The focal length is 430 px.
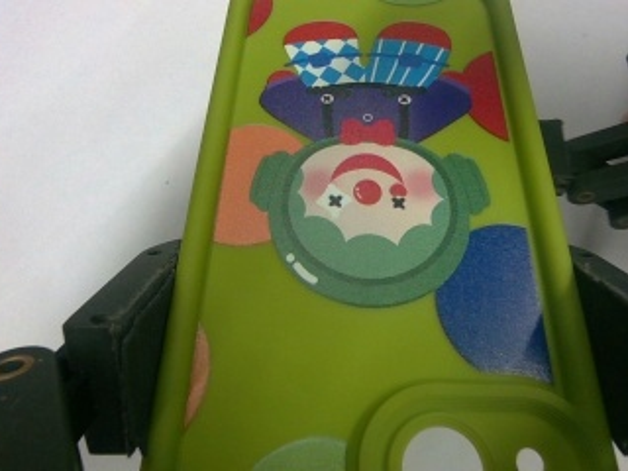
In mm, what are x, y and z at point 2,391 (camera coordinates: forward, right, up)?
(57, -41, -21)

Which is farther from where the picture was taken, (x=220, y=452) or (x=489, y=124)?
(x=489, y=124)

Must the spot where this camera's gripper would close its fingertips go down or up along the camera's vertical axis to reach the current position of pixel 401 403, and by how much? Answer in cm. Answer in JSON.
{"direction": "down", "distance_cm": 2.1}

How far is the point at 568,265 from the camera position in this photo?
0.081 meters

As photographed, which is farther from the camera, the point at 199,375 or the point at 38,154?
the point at 38,154

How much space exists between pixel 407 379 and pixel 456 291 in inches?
0.76

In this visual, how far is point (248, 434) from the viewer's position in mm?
74

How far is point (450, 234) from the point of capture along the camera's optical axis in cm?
8.6

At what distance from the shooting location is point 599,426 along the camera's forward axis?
0.070 meters

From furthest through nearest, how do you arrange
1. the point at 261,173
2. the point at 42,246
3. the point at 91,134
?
the point at 91,134, the point at 42,246, the point at 261,173

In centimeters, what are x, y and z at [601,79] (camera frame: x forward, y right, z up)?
(21.3, 14.8, 8.0)

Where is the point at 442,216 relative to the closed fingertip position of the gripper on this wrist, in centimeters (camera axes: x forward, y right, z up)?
(-2.6, 1.4, 1.1)

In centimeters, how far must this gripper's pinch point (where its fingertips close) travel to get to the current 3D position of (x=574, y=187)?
6.8

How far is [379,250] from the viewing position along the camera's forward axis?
0.086 m

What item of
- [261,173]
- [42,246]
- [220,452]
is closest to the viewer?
[220,452]

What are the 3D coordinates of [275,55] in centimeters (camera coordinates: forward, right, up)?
(10.8, -1.0, 4.6)

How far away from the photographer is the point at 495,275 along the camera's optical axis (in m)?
0.082

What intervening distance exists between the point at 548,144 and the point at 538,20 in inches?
5.67

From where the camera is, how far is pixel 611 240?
181 mm

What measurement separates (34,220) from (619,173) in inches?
8.34

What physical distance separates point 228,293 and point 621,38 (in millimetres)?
258

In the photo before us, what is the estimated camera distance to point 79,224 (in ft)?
0.587

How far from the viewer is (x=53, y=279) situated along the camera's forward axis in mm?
170

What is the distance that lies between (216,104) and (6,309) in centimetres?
13.1

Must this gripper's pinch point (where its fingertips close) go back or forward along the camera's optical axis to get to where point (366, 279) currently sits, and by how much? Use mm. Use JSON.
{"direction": "back", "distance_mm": 30}

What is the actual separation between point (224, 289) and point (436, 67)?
0.237 feet

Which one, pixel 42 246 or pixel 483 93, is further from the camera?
pixel 42 246
